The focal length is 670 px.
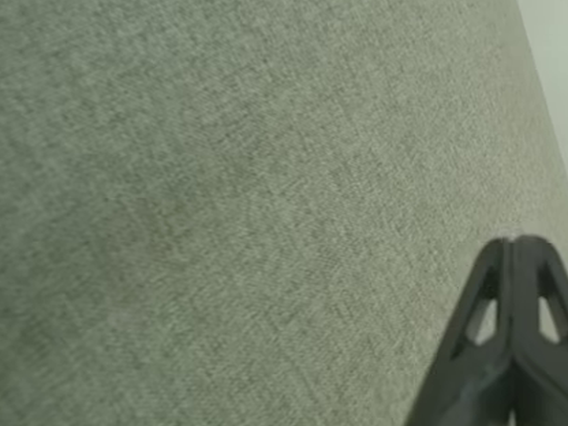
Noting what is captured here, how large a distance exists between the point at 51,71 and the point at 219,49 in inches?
1.65

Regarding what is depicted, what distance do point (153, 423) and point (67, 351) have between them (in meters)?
0.024

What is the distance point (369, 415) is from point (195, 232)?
80 millimetres

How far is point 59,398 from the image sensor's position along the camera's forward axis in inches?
5.17

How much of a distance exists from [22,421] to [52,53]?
0.206ft

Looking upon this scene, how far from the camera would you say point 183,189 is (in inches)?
6.05

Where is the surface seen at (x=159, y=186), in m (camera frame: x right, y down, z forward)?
(-0.024, -0.005, 0.149)

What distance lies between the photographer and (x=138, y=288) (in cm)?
14.4

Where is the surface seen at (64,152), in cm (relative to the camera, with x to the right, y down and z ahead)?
(-3.7, -1.1, 13.4)

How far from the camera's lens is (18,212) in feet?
0.419

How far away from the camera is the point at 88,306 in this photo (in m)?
0.136

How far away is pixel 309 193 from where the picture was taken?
0.608ft

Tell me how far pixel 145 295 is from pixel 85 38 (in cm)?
5.0

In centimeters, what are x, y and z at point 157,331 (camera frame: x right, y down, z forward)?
(-2.4, 2.3, 14.6)

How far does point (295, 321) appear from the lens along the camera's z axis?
0.177 m

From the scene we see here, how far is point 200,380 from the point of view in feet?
0.504

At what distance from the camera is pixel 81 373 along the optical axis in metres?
0.134
